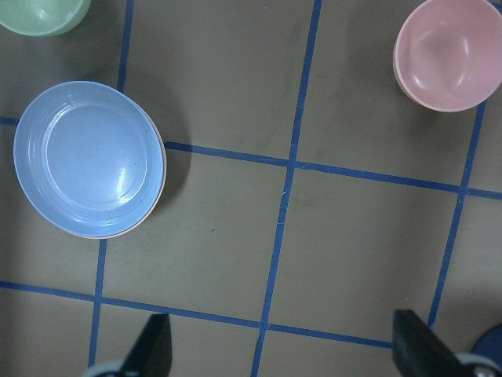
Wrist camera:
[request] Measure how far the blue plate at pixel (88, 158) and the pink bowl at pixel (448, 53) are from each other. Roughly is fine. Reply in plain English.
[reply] The blue plate at pixel (88, 158) and the pink bowl at pixel (448, 53) are 496 mm apart.
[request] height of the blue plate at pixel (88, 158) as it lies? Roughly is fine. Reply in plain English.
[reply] As it sits, the blue plate at pixel (88, 158) is 41 mm tall.
